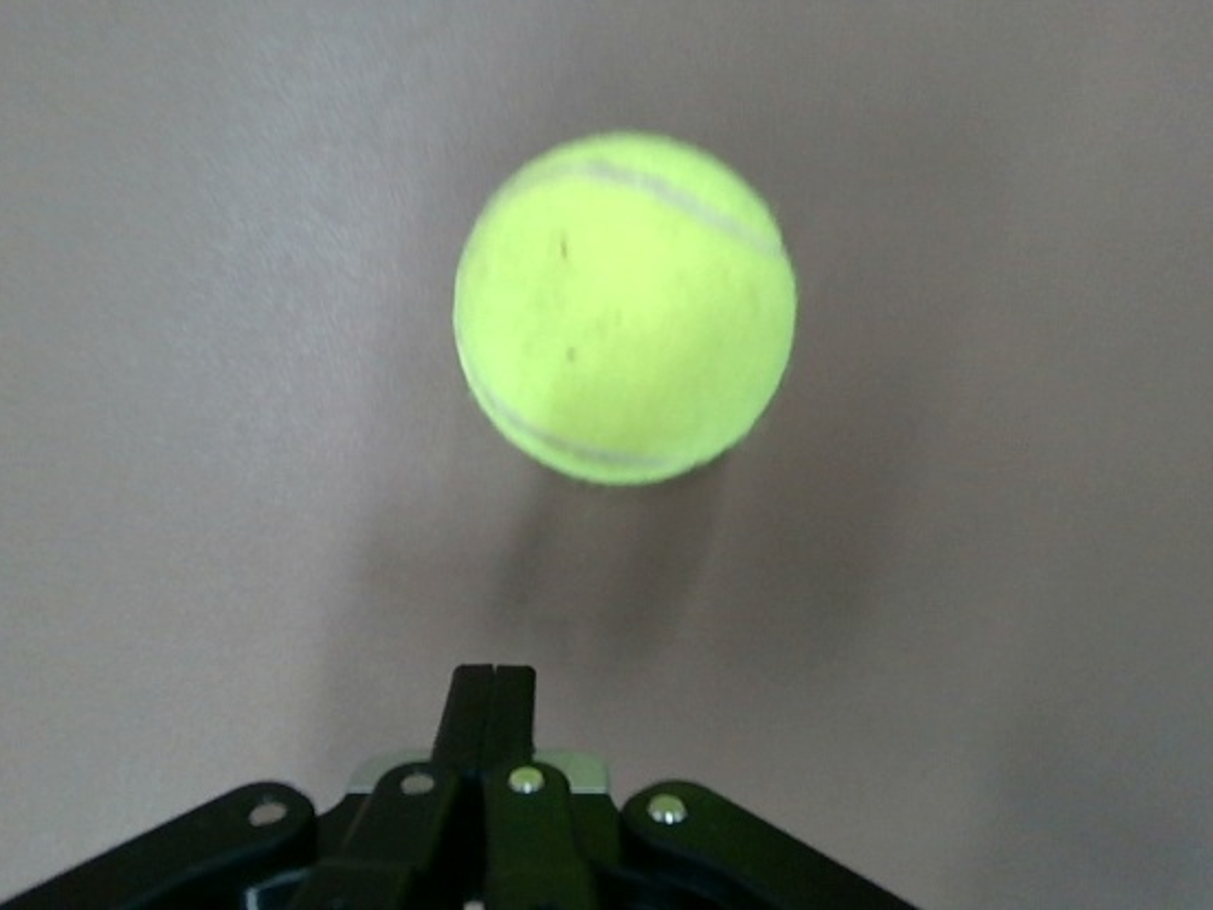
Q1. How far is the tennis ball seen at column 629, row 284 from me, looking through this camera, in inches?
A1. approximately 5.4 in

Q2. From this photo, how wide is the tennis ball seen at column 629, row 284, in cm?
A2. approximately 6.0 cm

